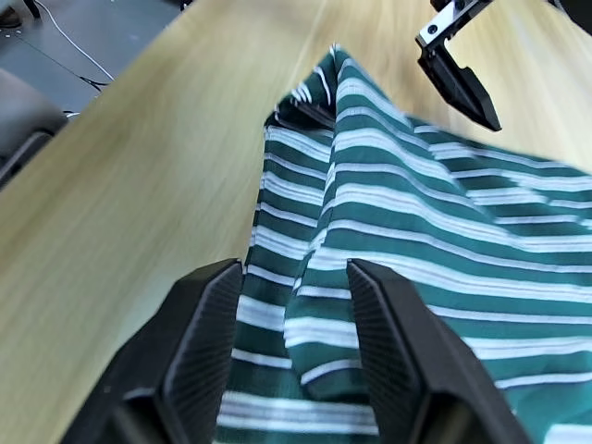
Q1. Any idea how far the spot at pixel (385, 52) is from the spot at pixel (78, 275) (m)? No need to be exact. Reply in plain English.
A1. From the spot at pixel (385, 52) to the spot at pixel (78, 275) it is 0.32 m.

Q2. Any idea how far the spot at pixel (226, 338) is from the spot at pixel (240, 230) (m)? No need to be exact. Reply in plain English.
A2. From the spot at pixel (226, 338) to the spot at pixel (240, 230) it is 0.07 m.

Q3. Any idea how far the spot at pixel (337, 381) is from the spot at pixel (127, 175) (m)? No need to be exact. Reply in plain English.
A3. From the spot at pixel (337, 381) to the spot at pixel (127, 175) it is 0.14 m.

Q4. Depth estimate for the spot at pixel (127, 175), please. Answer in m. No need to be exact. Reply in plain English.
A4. From the lens, the spot at pixel (127, 175) is about 0.15 m away.

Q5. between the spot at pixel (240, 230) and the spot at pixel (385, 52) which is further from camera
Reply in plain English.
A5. Ranking the spot at pixel (240, 230) and the spot at pixel (385, 52) by depth, the farther comes out as the spot at pixel (385, 52).

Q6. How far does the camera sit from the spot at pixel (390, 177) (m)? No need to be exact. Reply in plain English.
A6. The z-distance from the camera to the spot at pixel (390, 177) is 0.16 m.

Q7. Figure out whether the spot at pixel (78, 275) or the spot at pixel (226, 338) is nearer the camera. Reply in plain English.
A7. Of the spot at pixel (226, 338) and the spot at pixel (78, 275), the shallower in depth is the spot at pixel (226, 338).

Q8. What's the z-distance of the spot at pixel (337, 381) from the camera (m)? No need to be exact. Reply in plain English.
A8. The distance between the lens and the spot at pixel (337, 381) is 0.12 m.

